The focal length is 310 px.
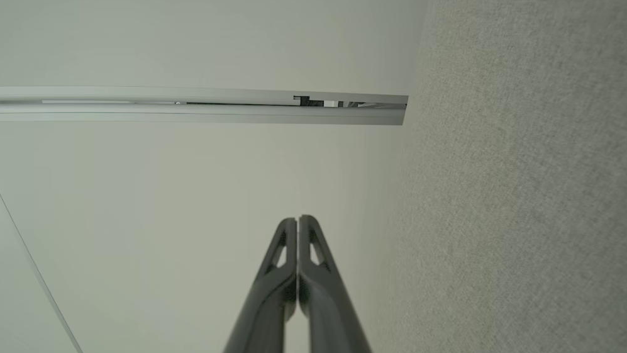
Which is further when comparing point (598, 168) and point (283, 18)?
point (283, 18)

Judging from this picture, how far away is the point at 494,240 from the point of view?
0.653 ft

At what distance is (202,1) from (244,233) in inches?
20.85

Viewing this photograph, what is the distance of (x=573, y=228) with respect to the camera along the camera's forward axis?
0.15 m

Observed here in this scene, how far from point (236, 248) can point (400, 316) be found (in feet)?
1.89

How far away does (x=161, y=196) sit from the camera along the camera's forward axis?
755 millimetres

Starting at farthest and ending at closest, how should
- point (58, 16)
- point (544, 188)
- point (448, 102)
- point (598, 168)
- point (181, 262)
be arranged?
1. point (181, 262)
2. point (58, 16)
3. point (448, 102)
4. point (544, 188)
5. point (598, 168)

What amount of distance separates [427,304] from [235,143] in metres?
0.56

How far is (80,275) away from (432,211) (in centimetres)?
98.8

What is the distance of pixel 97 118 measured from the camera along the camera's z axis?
2.216 ft

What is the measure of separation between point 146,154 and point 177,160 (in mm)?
73

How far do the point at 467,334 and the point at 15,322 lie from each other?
1.30 m

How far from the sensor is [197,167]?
28.83 inches

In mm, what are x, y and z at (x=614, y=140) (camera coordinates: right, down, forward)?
(125, -15, 132)

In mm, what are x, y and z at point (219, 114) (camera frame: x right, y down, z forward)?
(-210, -140, 690)

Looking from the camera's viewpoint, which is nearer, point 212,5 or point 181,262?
point 212,5

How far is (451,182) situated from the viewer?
255mm

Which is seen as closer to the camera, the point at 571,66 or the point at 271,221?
the point at 571,66

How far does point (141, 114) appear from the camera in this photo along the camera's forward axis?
2.234 feet

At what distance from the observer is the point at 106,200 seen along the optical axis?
750mm

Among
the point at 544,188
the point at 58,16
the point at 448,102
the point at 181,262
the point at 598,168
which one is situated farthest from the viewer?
the point at 181,262

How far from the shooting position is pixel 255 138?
2.338 feet

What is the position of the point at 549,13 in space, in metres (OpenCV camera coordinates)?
(0.124, -0.086, 0.171)
